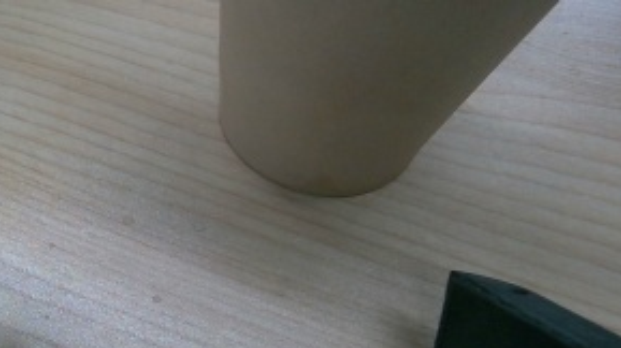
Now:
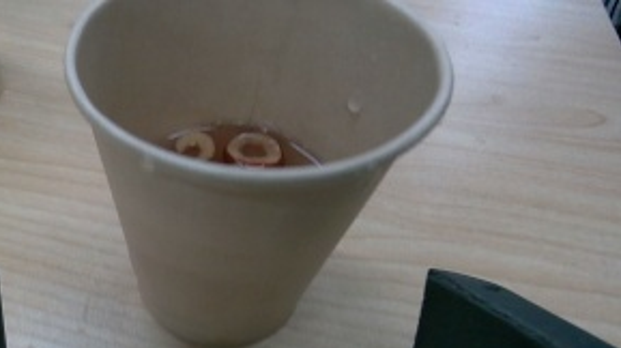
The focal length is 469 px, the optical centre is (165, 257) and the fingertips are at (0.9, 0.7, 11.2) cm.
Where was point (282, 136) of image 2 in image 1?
out of view
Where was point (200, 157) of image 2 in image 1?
out of view
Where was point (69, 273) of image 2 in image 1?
[138, 98]
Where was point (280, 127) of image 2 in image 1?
out of view
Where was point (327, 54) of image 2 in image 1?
out of view
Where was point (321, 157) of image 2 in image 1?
out of view
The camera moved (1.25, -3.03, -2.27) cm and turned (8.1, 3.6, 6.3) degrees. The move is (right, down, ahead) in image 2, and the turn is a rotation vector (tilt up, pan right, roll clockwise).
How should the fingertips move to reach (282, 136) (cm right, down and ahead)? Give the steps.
Same point in image 1: out of view, so can't triangulate
Depth by eye ≈ 14.6 cm
Right of the camera = (x - centre x) × depth / focal length = (282 - 165) × 14.6 / 469 = 3.6 cm
Down from the camera = (y - centre y) × depth / focal length = (136 - 257) × 14.6 / 469 = -3.8 cm
Offset = (right, down, depth) - fingertips = (3.6, -3.8, 14.6) - (0.9, 0.7, 11.2) = (2.7, -4.5, 3.4) cm
If I closed now, would that point be between the fingertips? no
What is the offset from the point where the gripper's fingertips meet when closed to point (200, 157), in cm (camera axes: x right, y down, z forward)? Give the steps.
Same point in image 1: out of view, so can't triangulate
Depth by eye ≈ 14.2 cm
Right of the camera = (x - centre x) × depth / focal length = (200 - 165) × 14.2 / 469 = 1.1 cm
Down from the camera = (y - centre y) × depth / focal length = (157 - 257) × 14.2 / 469 = -3.0 cm
Offset = (right, down, depth) - fingertips = (1.1, -3.0, 14.2) - (0.9, 0.7, 11.2) = (0.2, -3.7, 3.0) cm
If I closed now, would that point be between the fingertips? no
